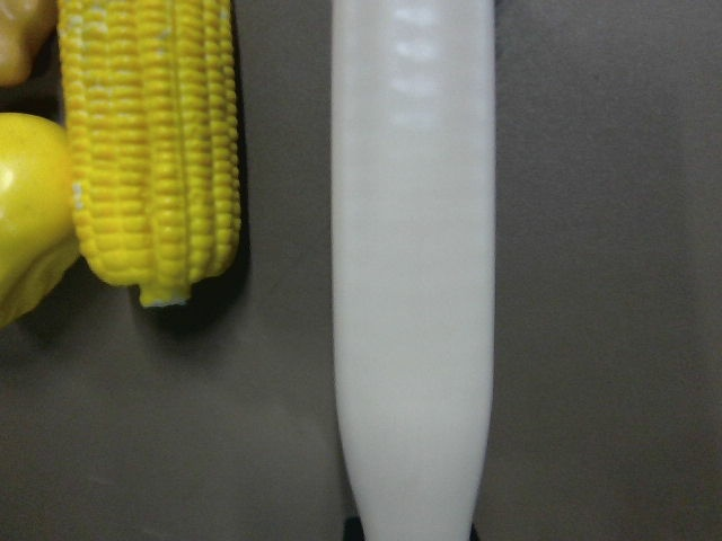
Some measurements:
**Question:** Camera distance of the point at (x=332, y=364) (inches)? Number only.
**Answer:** 7.8

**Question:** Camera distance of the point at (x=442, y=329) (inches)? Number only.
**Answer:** 4.6

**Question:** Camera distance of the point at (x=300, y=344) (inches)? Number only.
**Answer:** 7.8

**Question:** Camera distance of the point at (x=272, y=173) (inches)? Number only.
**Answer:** 7.5

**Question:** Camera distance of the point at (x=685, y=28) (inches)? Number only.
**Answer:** 6.4

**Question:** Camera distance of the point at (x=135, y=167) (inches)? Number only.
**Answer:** 6.1

